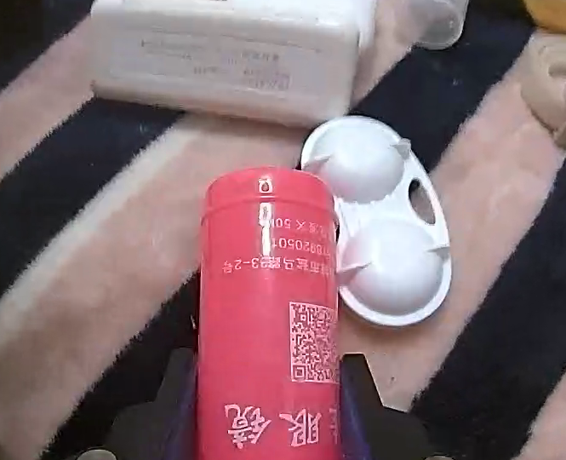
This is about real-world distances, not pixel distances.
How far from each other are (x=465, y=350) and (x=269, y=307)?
0.06 metres

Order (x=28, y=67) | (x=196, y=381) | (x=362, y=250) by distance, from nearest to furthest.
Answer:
(x=196, y=381), (x=362, y=250), (x=28, y=67)

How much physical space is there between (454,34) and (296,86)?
64 millimetres

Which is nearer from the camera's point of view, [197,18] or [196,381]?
[196,381]

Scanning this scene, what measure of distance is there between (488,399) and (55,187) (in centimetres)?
14.0

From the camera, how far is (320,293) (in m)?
0.11

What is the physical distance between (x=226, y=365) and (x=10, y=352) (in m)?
0.07

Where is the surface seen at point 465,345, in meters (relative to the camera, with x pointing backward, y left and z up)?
(-0.130, -0.049, -0.030)

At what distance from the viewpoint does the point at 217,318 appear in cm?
10.6

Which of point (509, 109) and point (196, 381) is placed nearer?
point (196, 381)

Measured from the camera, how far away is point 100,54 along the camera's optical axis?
0.502 ft

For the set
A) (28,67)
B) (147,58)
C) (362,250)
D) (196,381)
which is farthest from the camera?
(28,67)

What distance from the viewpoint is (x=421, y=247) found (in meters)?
0.13

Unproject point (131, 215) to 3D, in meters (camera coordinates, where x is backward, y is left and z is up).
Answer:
(-0.148, 0.044, 0.004)

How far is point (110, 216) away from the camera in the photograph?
148 mm

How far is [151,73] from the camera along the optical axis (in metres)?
0.15

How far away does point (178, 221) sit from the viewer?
14.7cm

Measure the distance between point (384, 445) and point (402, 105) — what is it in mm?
110

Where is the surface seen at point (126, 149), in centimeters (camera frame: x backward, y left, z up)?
(-15.8, 4.9, 2.5)

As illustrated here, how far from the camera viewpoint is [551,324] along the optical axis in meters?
0.13

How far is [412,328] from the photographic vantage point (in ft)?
0.43

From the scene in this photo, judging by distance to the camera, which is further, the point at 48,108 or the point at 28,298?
the point at 48,108

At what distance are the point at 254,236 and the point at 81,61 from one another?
112 mm
